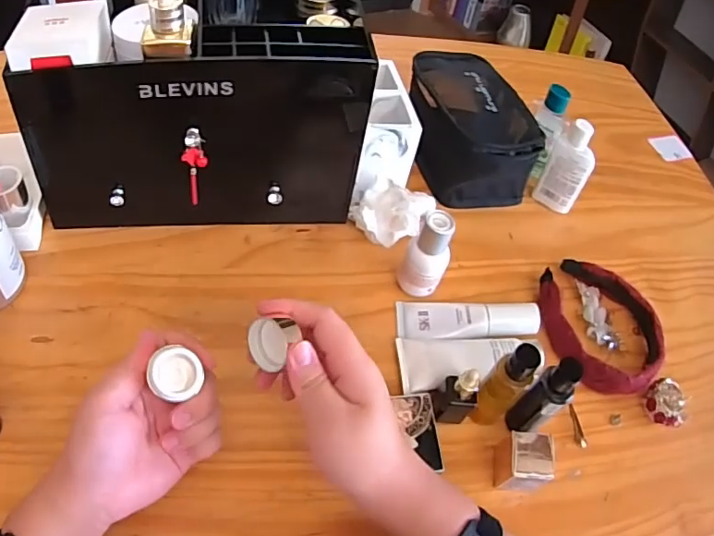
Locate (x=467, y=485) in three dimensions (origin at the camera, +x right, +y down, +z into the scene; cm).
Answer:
(9.7, 17.3, 43.6)

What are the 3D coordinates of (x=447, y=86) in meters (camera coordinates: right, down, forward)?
(0.105, -0.196, 0.601)

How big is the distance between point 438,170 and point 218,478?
39.0 cm

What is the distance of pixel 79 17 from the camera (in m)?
0.384

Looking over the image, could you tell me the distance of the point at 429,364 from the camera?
47.9cm

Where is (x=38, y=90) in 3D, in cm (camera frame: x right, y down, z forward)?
(-37.4, -22.1, 58.4)

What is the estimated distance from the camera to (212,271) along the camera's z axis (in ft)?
1.697

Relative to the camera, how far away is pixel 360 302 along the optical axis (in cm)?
52.7

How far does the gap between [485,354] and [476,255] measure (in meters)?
0.138

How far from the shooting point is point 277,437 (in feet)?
1.431

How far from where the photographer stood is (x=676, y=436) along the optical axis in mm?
499

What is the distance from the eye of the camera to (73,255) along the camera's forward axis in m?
0.501

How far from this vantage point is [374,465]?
32.1cm

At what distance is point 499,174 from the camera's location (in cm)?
59.7

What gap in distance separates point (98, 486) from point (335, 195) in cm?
39.2
